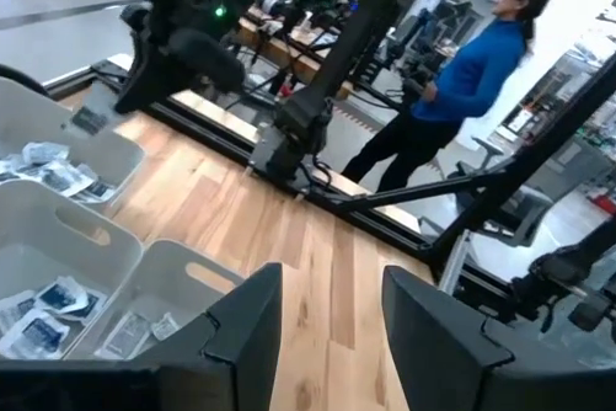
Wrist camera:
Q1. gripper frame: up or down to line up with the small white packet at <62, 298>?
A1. Down

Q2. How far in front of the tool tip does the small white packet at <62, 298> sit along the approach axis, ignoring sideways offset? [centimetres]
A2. Roughly 22.0 cm

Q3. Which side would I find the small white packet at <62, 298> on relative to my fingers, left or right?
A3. Left

